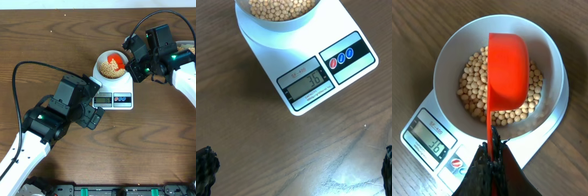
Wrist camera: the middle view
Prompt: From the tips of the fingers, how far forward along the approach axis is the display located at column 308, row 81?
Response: ~168 mm

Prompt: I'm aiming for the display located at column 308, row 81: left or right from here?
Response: right

